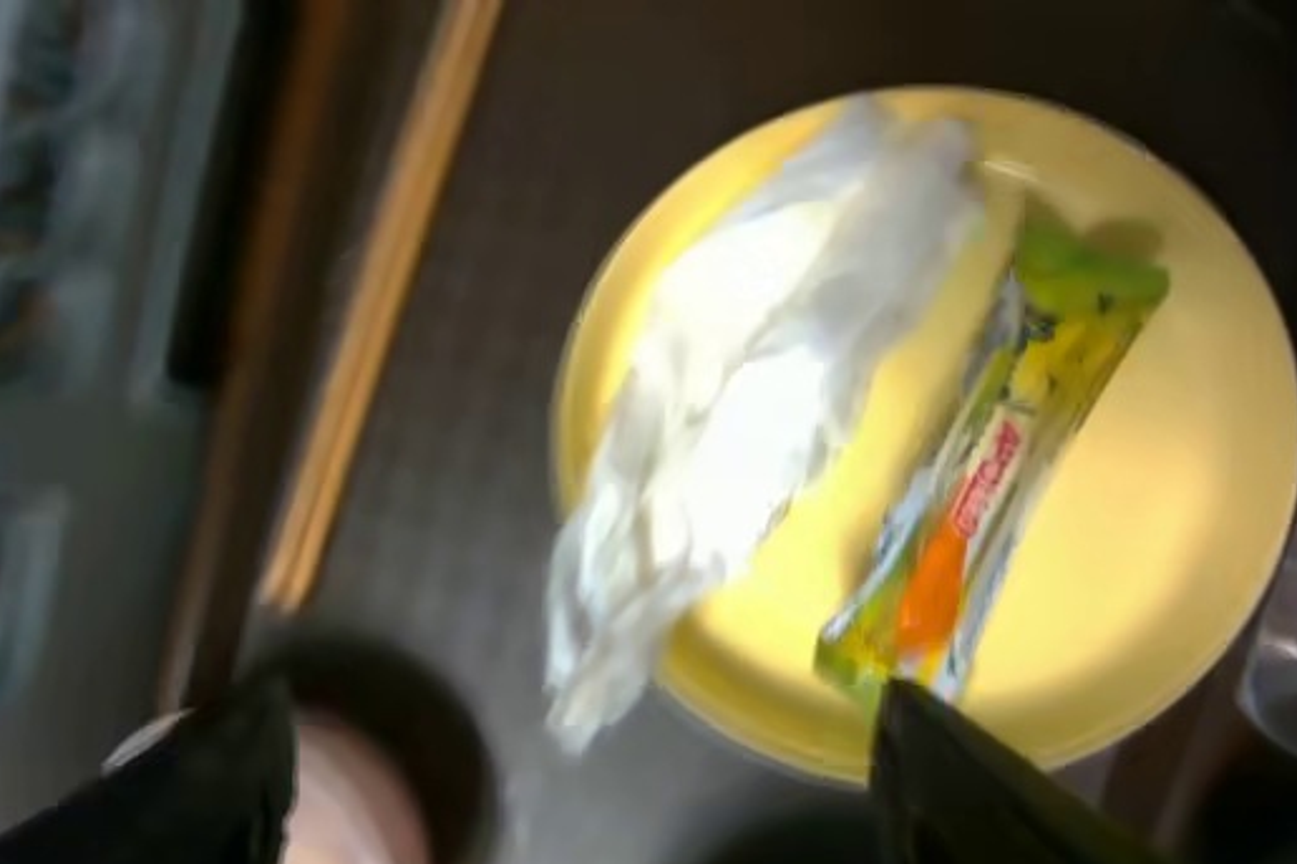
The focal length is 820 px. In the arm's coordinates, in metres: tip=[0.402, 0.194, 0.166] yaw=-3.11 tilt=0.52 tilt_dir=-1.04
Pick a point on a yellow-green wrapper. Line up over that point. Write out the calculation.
Yellow-green wrapper: pixel (985, 479)
Going straight down, the gripper lands at: (717, 577)
Error right in the image ~ 0.074 m
Error up in the image ~ 0.031 m
Image right, in the arm's axes = (cos(yaw), sin(yaw)) = (cos(-3.11), sin(-3.11)) = (-1.000, -0.032)
Image up, in the arm's axes = (-sin(yaw), cos(yaw)) = (0.032, -1.000)
Move = error right * image right + error up * image up = 0.074 * (-1.000, -0.032) + 0.031 * (0.032, -1.000) = (-0.073, -0.033) m
Goal = tip + move = (0.402, 0.194) + (-0.073, -0.033) = (0.329, 0.161) m
Length of the move = sqrt((-0.073)**2 + (-0.033)**2) = 0.080 m
Lined up to begin with (within 0.02 m)? 0.080 >= 0.02, so no
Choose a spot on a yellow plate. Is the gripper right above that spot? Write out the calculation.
Yellow plate: pixel (1139, 379)
Going straight down, the gripper lands at: (717, 577)
Error right in the image ~ 0.112 m
Error up in the image ~ 0.057 m
Image right, in the arm's axes = (cos(yaw), sin(yaw)) = (cos(-3.11), sin(-3.11)) = (-1.000, -0.032)
Image up, in the arm's axes = (-sin(yaw), cos(yaw)) = (0.032, -1.000)
Move = error right * image right + error up * image up = 0.112 * (-1.000, -0.032) + 0.057 * (0.032, -1.000) = (-0.110, -0.061) m
Goal = tip + move = (0.402, 0.194) + (-0.110, -0.061) = (0.292, 0.133) m
Length of the move = sqrt((-0.110)**2 + (-0.061)**2) = 0.126 m
Lined up (within 0.02 m)? 0.126 >= 0.02, so no
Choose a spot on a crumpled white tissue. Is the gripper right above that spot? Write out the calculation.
Crumpled white tissue: pixel (746, 414)
Going straight down, the gripper lands at: (717, 577)
Error right in the image ~ 0.010 m
Error up in the image ~ 0.050 m
Image right, in the arm's axes = (cos(yaw), sin(yaw)) = (cos(-3.11), sin(-3.11)) = (-1.000, -0.032)
Image up, in the arm's axes = (-sin(yaw), cos(yaw)) = (0.032, -1.000)
Move = error right * image right + error up * image up = 0.010 * (-1.000, -0.032) + 0.050 * (0.032, -1.000) = (-0.008, -0.050) m
Goal = tip + move = (0.402, 0.194) + (-0.008, -0.050) = (0.394, 0.144) m
Length of the move = sqrt((-0.008)**2 + (-0.050)**2) = 0.051 m
Lined up (within 0.02 m)? 0.051 >= 0.02, so no
